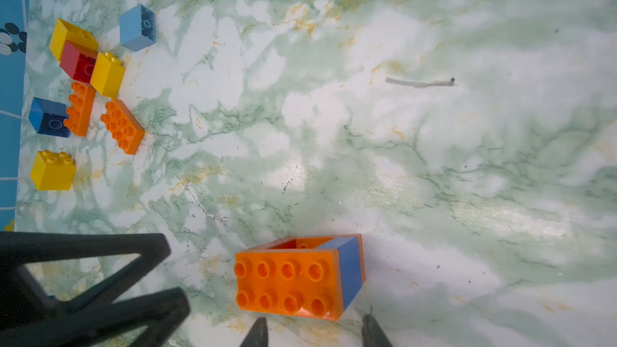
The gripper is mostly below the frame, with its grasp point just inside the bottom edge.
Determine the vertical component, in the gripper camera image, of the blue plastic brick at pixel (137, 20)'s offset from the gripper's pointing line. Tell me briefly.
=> 12.0 cm up in the tool frame.
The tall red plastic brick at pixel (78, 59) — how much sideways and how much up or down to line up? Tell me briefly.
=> Approximately 26.6 cm left and 8.7 cm up.
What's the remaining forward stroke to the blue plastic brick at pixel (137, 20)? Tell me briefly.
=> Around 23.5 cm forward.
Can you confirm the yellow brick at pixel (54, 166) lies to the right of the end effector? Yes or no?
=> no
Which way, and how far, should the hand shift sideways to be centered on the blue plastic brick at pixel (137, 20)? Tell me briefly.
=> About 18.2 cm left.
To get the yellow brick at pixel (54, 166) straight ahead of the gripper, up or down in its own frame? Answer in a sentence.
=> Go down.
